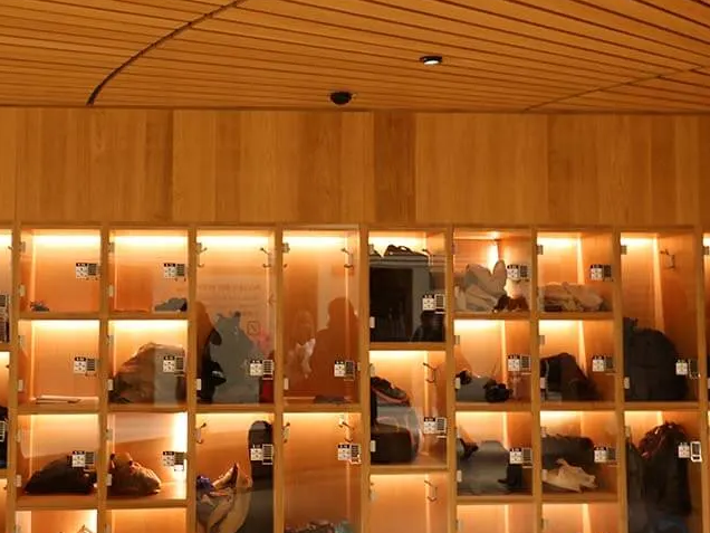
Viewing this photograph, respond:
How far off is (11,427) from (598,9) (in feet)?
12.7

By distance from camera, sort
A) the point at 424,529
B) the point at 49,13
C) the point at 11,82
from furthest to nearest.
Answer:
the point at 424,529, the point at 11,82, the point at 49,13

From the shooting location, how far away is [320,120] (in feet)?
20.3

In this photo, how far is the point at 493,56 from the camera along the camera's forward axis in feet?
16.2

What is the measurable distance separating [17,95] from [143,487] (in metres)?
2.36

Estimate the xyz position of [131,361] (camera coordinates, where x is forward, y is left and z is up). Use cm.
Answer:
(602, 132, -56)

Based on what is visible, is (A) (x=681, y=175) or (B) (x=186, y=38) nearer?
(B) (x=186, y=38)

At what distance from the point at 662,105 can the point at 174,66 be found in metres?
2.96

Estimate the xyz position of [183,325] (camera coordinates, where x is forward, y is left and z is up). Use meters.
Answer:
(6.06, 1.02, -0.35)

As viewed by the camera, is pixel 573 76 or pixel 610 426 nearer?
pixel 573 76

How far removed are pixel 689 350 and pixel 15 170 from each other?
419 centimetres

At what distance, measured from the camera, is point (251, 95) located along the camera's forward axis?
5717 millimetres

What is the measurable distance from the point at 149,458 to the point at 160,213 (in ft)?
4.74

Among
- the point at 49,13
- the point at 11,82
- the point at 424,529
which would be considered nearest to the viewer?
the point at 49,13

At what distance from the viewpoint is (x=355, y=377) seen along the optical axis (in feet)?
20.3

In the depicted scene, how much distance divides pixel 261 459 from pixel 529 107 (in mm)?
2616

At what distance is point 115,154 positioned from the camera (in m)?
5.93

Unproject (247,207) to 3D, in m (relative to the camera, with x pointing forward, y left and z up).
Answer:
(6.07, 0.64, 0.35)

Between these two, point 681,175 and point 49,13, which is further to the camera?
point 681,175

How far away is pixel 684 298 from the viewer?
6.59 meters

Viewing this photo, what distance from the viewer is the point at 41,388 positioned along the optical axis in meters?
5.98

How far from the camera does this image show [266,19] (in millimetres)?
4170

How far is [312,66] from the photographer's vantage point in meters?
5.04
